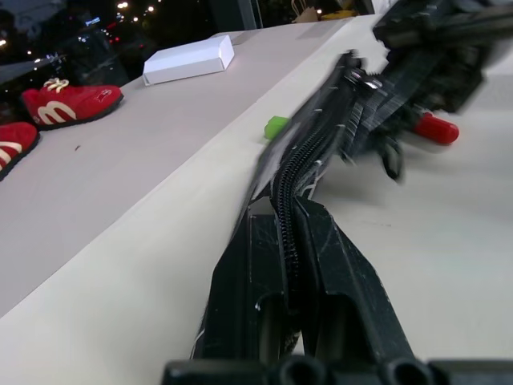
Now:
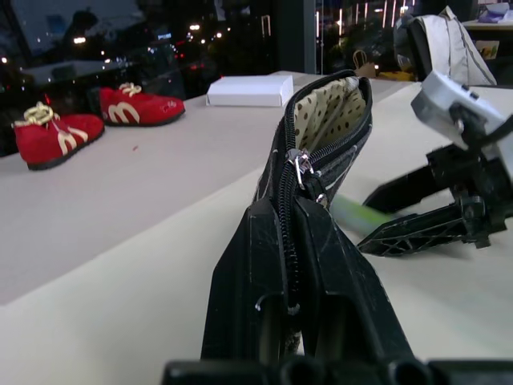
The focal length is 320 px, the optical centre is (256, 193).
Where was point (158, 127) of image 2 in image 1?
[98, 120]
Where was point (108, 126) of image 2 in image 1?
[43, 130]
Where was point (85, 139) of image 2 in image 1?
[19, 151]
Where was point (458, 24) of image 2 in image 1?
out of view
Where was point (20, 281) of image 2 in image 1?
out of view
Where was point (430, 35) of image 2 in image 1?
out of view
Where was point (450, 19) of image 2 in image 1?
out of view
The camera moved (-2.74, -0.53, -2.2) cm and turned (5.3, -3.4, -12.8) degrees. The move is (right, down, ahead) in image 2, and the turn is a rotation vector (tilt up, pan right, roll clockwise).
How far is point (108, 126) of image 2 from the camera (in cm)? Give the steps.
Same point in image 1: (43, 130)
Lens distortion: small
Corrected for the turn = (43, 130) rotated by (-5.3, 3.4, 12.8) degrees = (88, 121)
Disparity in x = 88 - 108 = -20 px
Pixels from centre = 88 - 256 = -168 px
Depth = (focal length * move right - pixels from centre * move ahead) / disparity = (320 * (-2.74) - (-168) * (-2.2)) / (-20) = (-876.8 - 369.6) / (-20) = -1246.4 / (-20) = 62.3 cm
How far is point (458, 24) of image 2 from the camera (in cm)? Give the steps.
Same point in image 1: out of view, so can't triangulate
Depth ~ 97.3 cm
